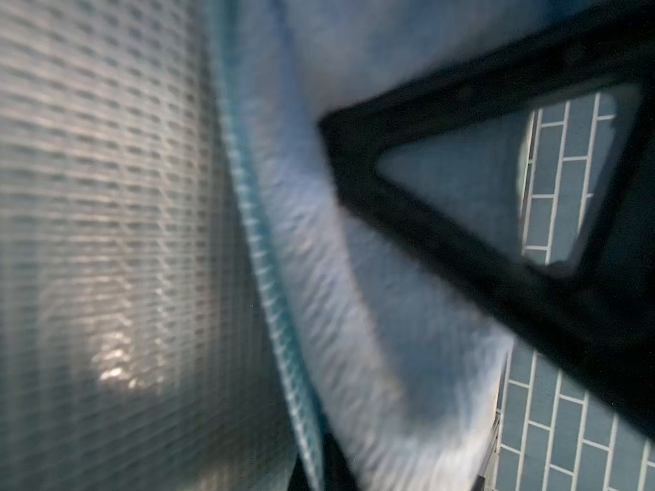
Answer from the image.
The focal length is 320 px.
The z-distance from the camera to the spot at (536, 402) is 24.3 inches.
distance from the spot at (48, 0) to the spot at (613, 485) is roughly 33.0 inches
The estimated depth of the spot at (43, 317) from the camera is 1.8 inches.
Comparing how far the spot at (133, 33) and the spot at (647, 458) are from the camera, the nearer is the spot at (133, 33).
Out of the spot at (186, 110) and the spot at (613, 485), the one further from the camera is the spot at (613, 485).
